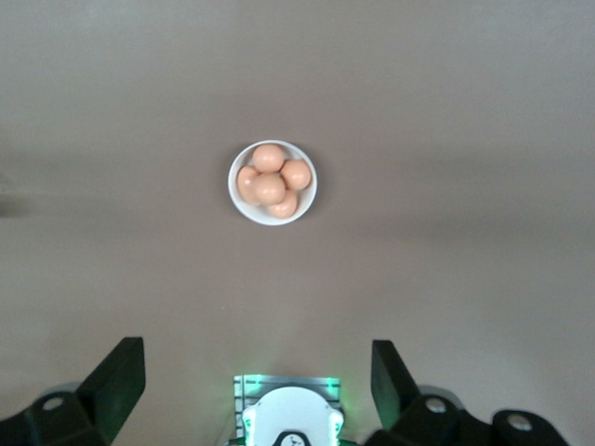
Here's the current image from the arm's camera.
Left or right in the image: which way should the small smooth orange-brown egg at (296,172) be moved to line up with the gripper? left
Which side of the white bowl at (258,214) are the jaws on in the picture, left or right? right
